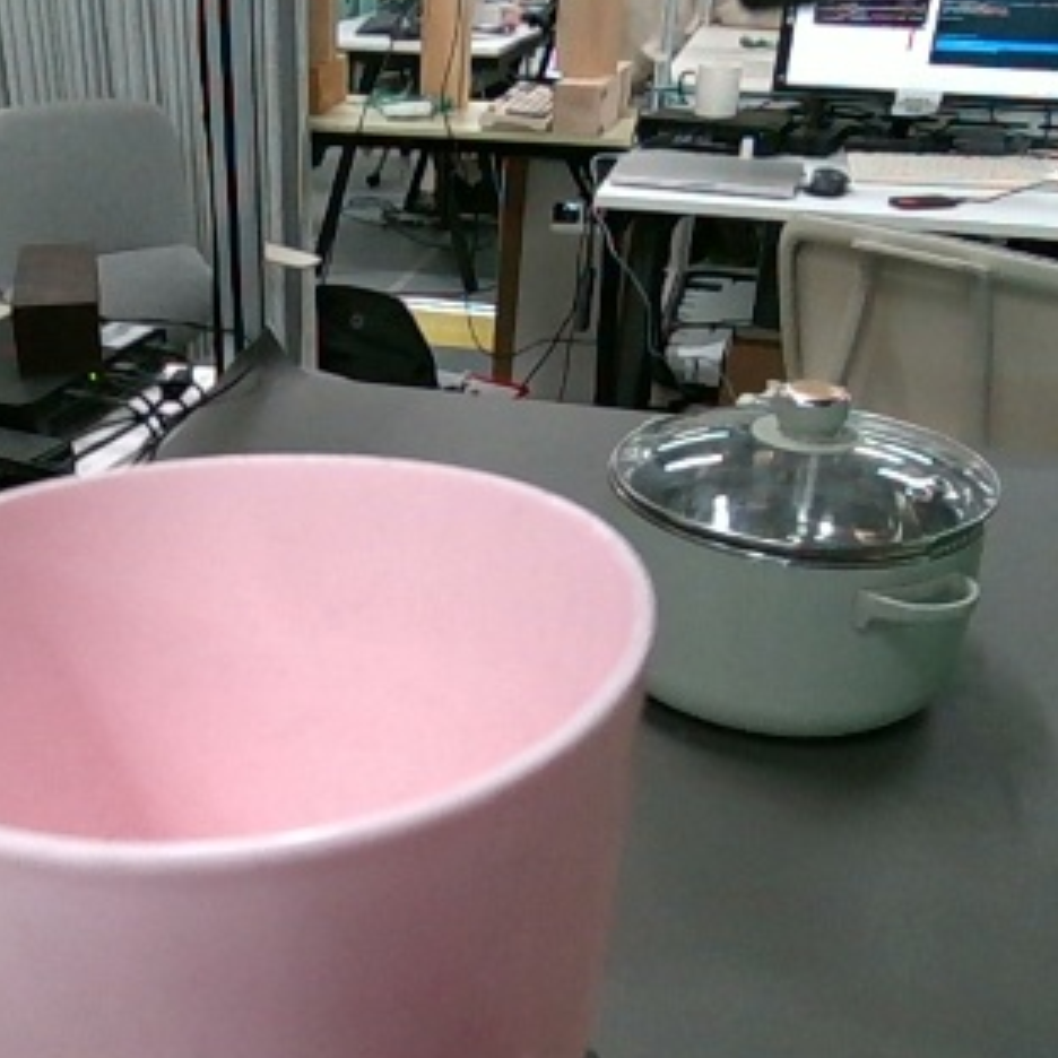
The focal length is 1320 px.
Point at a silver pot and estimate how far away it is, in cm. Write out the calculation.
Position in the image: (808, 530)
Endpoints: (789, 389), (848, 730)
Size in the image = sqrt((848 - 789)^2 + (730 - 389)^2) = 346 px
Real size ≈ 21.1 cm
Depth = focal length * real size / size in the image = 1320 * 21.1 / 346 = 80.5 cm
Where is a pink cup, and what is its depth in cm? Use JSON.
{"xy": [218, 768], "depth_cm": 14.3}
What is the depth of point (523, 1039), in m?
0.094
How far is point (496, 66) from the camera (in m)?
2.736
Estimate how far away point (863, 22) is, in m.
2.367
